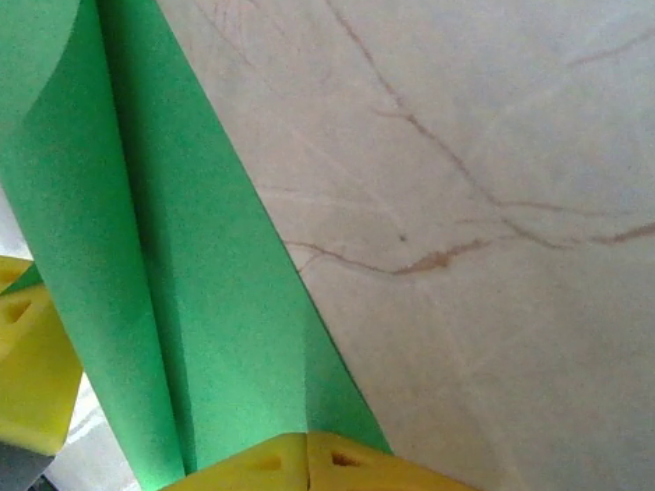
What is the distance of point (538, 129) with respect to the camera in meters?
0.045

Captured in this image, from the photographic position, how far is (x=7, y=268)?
0.125 meters

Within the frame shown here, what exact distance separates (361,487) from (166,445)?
0.239ft

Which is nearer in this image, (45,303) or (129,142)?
(129,142)

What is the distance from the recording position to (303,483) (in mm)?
72

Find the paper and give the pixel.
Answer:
(141, 229)

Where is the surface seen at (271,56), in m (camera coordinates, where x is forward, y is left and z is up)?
(0.061, 0.006, 0.021)

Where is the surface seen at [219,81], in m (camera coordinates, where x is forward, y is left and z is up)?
(0.069, 0.014, 0.021)

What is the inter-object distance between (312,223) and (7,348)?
0.080 meters

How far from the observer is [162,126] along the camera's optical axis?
8.0cm

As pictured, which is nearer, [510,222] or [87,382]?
[510,222]

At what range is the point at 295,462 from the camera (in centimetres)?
7.7

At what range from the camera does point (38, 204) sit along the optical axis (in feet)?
0.260

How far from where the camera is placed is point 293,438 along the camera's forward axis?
8.5 cm

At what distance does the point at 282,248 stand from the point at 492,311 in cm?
3.0

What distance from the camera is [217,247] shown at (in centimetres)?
8.5

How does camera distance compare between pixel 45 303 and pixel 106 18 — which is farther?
pixel 45 303

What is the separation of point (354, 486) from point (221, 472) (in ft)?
0.061
